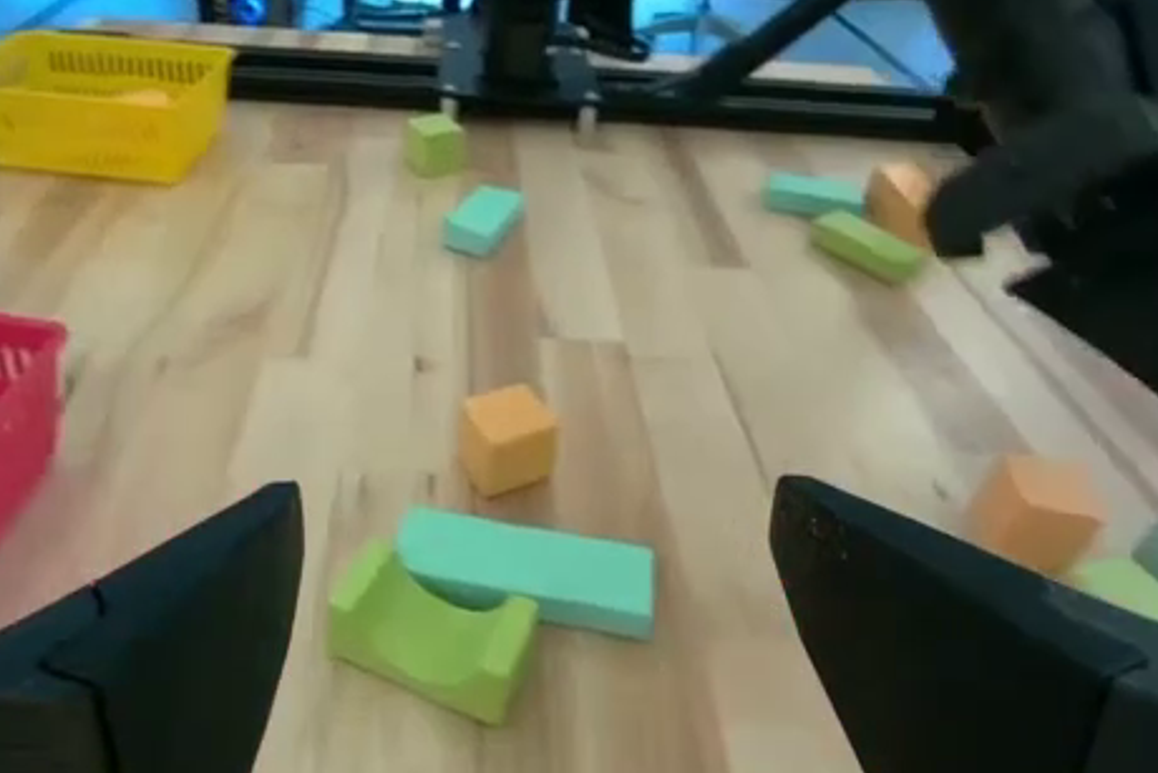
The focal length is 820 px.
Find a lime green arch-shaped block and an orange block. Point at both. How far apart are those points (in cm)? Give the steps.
Lime green arch-shaped block: at (449, 653), depth ≈ 26.1 cm
Orange block: at (507, 429), depth ≈ 31.6 cm
Offset across the image ≈ 7.1 cm
Depth offset = 31.6 - 26.1 = 5.5 cm
Distance = √(offset across the image² + depth offset²) = √(7.1² + 5.5²) = 9.0 cm
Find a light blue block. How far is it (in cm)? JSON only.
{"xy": [484, 217], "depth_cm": 47.8}
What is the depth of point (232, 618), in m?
0.082
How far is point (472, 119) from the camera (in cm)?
63.3
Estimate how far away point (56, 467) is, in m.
0.323
